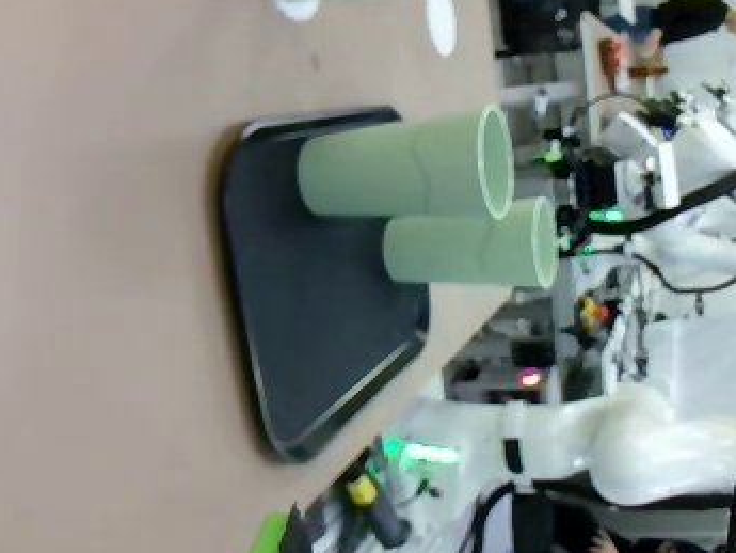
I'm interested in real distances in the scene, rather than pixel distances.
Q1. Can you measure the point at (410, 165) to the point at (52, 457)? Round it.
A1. 33 centimeters

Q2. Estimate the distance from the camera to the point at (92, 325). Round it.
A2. 43 centimeters

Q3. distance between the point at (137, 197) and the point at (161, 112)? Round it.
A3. 6 centimeters

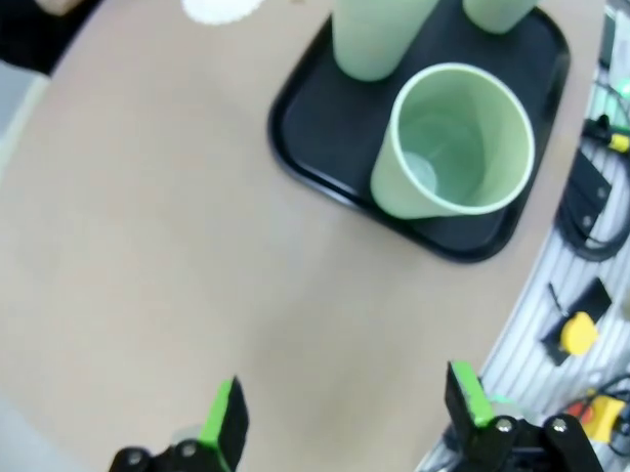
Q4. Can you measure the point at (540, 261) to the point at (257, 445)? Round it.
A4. 46 centimeters

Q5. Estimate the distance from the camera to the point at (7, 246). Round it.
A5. 35 centimeters

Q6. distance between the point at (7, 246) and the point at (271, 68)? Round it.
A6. 38 centimeters

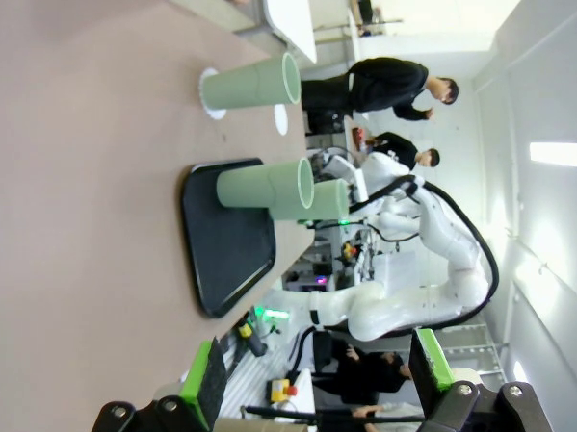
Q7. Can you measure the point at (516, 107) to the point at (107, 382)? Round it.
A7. 446 centimeters

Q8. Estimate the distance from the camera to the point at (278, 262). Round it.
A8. 90 centimeters

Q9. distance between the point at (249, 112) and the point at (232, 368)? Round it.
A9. 68 centimeters

